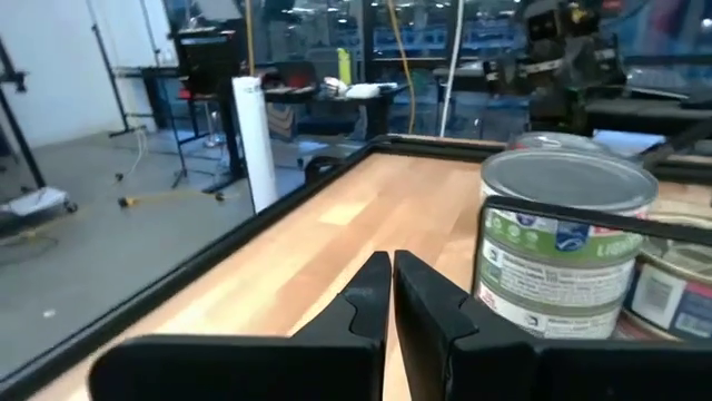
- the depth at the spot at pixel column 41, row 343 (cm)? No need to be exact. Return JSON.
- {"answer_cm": 157}
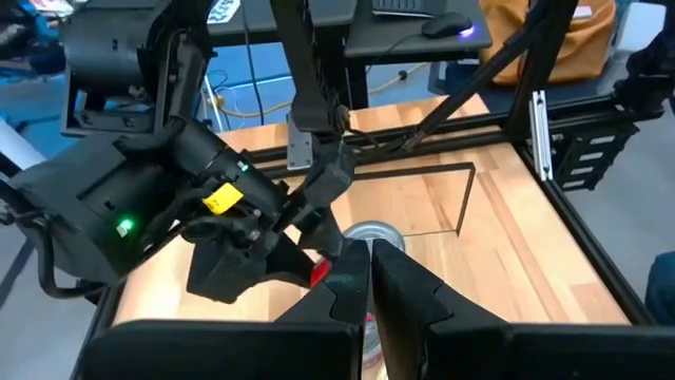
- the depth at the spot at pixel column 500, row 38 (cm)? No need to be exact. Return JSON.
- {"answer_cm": 117}
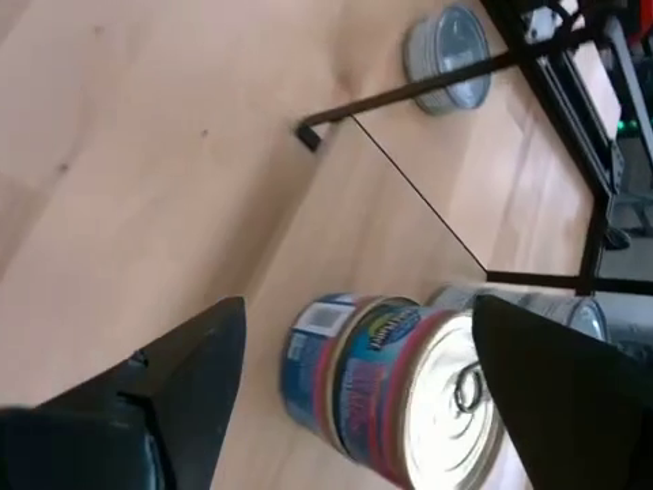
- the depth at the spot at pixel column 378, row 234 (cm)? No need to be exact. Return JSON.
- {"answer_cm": 28}
